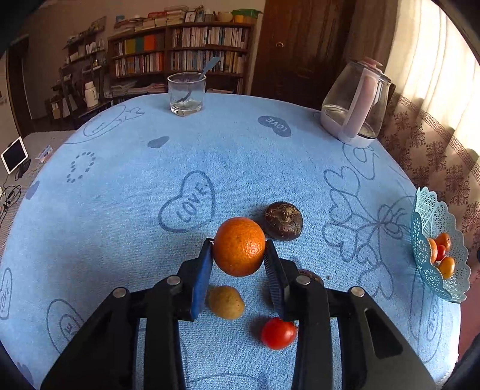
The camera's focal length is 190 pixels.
Shifting the cherry tomato near (x=279, y=333) onto where the tangerine near (x=239, y=243) is means going, along the camera's axes, 2.8 centimeters to the left, 7.0 centimeters up and 0.2 centimeters forward.
the dark brown round fruit near (x=284, y=220) is the destination; in depth from the camera, the cherry tomato near (x=279, y=333) goes farther
Sliding the dark brown round fruit near (x=284, y=220) over to the cherry tomato near (x=279, y=333) would move it in the image in this vertical direction: down.
